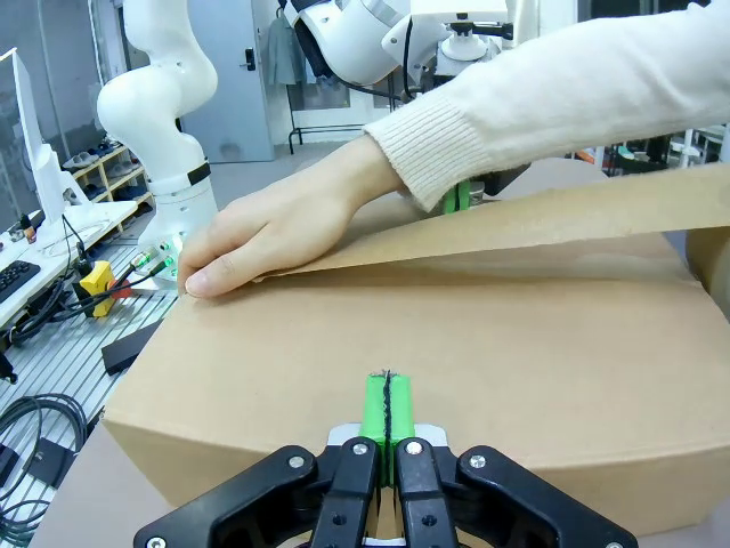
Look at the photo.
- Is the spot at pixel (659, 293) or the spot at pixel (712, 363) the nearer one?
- The spot at pixel (712, 363).
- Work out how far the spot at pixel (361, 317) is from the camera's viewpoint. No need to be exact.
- About 219 mm.
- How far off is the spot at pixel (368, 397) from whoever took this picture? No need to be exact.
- About 133 mm.
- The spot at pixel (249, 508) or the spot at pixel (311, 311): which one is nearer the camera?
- The spot at pixel (249, 508).
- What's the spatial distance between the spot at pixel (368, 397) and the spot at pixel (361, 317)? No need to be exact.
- About 89 mm.
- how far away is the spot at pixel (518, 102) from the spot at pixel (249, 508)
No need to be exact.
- About 232 mm.
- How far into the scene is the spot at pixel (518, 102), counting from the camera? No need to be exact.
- About 212 mm.
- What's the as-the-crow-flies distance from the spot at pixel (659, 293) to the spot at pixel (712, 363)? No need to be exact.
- About 63 mm.
